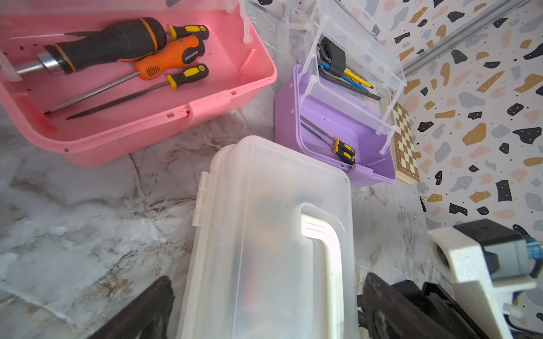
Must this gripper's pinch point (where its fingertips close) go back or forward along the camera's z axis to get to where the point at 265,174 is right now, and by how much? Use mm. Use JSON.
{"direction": "forward", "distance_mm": 61}

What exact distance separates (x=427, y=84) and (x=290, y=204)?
80.1cm

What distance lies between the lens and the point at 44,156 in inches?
7.16

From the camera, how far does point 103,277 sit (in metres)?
0.185

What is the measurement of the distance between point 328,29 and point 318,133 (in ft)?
0.560

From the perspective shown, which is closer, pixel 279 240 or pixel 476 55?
pixel 279 240

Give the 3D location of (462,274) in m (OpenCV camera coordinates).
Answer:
(0.135, 0.063, 0.132)

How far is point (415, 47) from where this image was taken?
0.612 metres

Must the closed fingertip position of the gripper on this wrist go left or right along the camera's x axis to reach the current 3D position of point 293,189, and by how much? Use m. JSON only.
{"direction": "right", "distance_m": 0.022}

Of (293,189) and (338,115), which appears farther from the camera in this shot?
(338,115)

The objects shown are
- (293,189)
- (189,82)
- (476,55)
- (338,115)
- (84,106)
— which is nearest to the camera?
(293,189)

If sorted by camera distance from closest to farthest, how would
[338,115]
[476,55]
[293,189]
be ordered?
[293,189] → [338,115] → [476,55]

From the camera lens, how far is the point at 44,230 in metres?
0.171

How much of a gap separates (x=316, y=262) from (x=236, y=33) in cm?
31.1

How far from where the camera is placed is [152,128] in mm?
179

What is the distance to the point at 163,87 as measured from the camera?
25.6cm

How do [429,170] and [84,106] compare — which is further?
[429,170]

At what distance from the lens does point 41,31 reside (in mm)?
200

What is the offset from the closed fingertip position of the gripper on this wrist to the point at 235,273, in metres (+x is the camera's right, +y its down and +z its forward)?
(-0.022, 0.010, 0.032)

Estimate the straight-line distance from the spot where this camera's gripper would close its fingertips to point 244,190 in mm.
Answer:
66

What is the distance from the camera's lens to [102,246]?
18.9 cm

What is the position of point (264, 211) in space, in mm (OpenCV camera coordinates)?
(-3, 25, 149)

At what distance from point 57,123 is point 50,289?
14.7cm

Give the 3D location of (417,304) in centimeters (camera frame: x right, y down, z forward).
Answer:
(14.1, 11.3, 17.9)

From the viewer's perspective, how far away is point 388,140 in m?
0.410

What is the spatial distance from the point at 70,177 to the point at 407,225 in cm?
68.5

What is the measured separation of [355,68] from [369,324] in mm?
403
